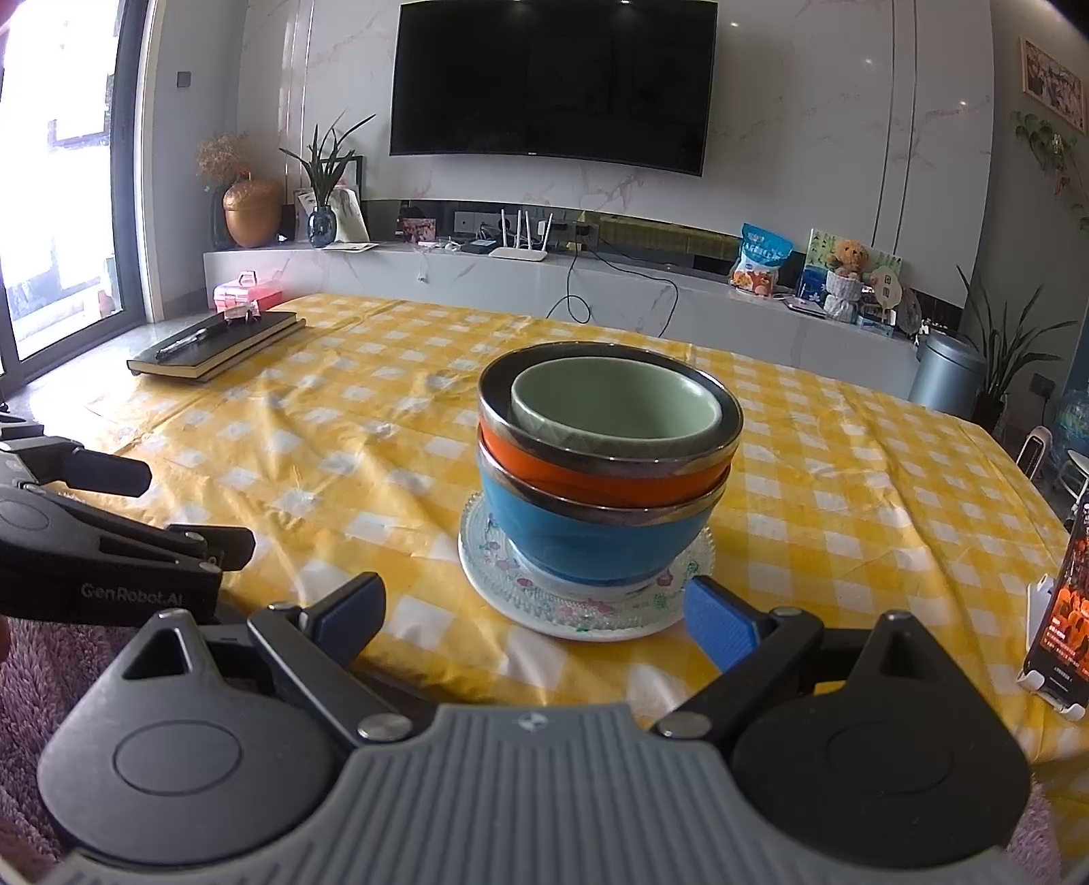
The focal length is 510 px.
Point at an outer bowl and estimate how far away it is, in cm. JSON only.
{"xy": [493, 391], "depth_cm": 22.9}
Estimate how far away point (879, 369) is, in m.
1.47
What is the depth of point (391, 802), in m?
0.04
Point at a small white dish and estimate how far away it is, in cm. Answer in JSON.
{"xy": [493, 566], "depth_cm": 27.1}
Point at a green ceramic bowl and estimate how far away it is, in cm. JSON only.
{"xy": [580, 404], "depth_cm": 26.6}
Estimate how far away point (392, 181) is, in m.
1.89
